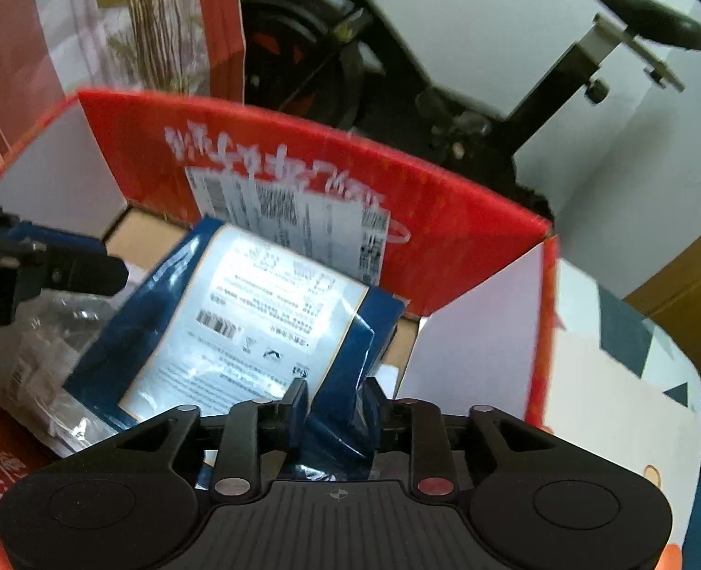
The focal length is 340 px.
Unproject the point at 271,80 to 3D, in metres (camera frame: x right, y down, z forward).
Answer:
(-0.187, -0.506, 0.728)

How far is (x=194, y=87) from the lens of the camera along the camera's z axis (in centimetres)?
54.6

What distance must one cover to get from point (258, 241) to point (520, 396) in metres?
0.156

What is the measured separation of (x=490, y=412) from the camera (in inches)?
3.37

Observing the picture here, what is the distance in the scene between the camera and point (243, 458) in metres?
0.063

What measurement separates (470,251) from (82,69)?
564 mm

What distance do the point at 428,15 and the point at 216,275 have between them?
0.905m

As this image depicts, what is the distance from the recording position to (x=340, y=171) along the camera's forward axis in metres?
0.156

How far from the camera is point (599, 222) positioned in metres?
0.676

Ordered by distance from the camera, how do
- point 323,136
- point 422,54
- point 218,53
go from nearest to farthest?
point 323,136 → point 218,53 → point 422,54

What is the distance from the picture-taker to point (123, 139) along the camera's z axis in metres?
0.182

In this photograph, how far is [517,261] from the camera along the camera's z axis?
0.504ft

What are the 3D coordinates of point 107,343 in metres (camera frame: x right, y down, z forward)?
(-0.136, 0.031, 0.157)

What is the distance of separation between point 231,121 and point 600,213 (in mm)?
872

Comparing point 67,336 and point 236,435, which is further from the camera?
point 67,336

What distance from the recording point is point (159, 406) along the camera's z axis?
5.80 inches

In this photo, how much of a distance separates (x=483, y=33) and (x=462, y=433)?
946 mm

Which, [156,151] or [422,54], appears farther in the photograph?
[422,54]

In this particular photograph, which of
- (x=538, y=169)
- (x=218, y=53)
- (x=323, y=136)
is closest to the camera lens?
(x=323, y=136)

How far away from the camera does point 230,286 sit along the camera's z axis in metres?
0.181

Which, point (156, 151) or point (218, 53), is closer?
point (156, 151)

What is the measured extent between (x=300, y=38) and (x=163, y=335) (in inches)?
28.50

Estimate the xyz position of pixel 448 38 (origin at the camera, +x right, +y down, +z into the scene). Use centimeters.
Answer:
(26.4, -65.1, 71.3)
